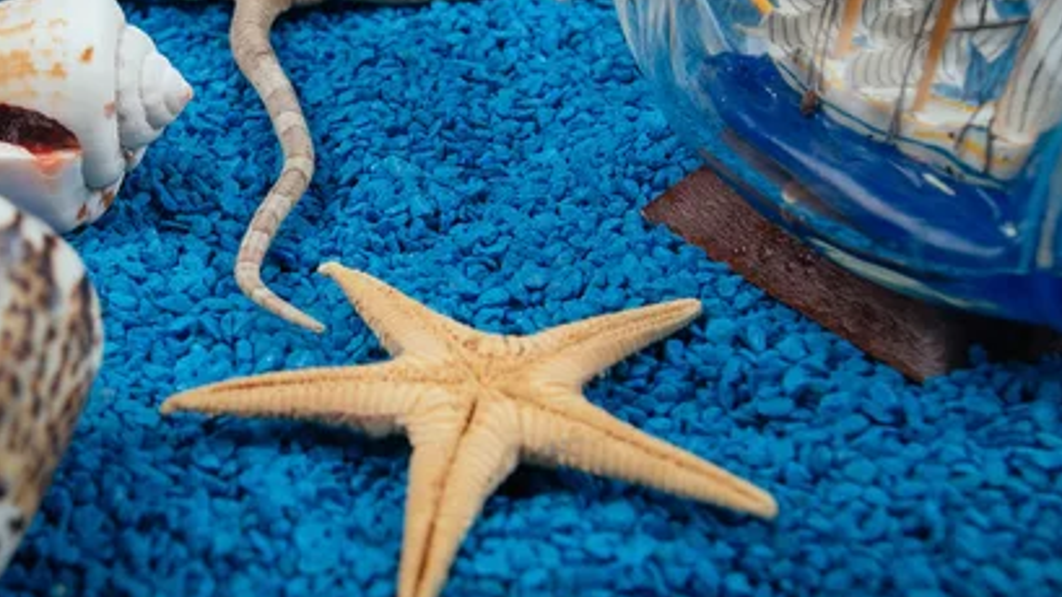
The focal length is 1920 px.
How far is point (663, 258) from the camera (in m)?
0.25
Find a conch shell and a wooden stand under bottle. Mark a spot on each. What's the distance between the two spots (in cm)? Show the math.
Conch shell: pixel (6, 99), depth ≈ 23.8 cm
Wooden stand under bottle: pixel (842, 289), depth ≈ 23.8 cm
Gap across the image ≈ 10.6 cm
Depth gap = 23.8 − 23.8 = 0.0 cm
Distance = √(gap across the image² + depth gap²) = √(10.6² + 0.0²) = 10.6 cm
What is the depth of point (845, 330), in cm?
23.6
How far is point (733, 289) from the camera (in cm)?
24.4
